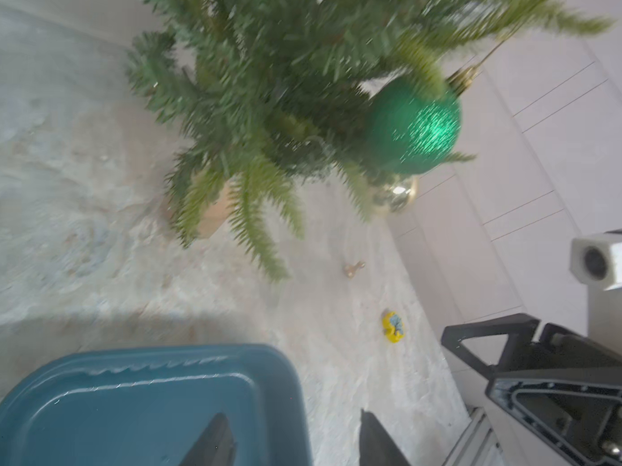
Width-wise, the glittery green bauble at pixel column 414, row 124 comes in at 2 in.
The distance from the camera to the glittery green bauble at pixel column 414, row 124 is 7 in.
